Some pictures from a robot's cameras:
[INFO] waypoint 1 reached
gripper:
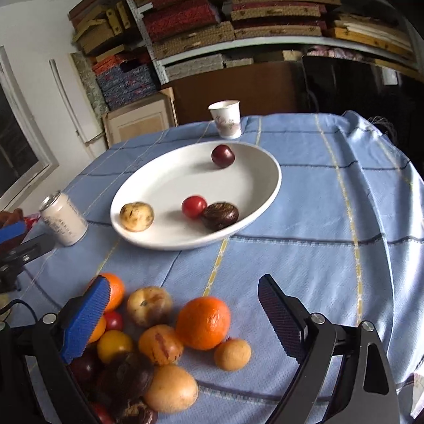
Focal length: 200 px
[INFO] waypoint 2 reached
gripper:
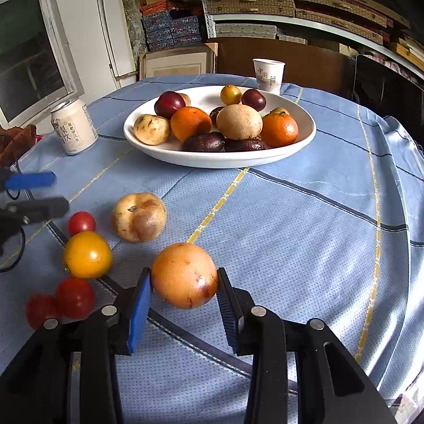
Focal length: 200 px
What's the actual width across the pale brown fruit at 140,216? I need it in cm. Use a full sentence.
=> A gripper closing on the pale brown fruit at 140,216 needs an opening of about 4.3 cm.
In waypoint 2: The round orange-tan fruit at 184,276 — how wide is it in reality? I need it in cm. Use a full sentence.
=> The round orange-tan fruit at 184,276 is approximately 4.0 cm in width.
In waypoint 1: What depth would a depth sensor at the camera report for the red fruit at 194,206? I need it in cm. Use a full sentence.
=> The red fruit at 194,206 sits 24.6 cm from the camera.
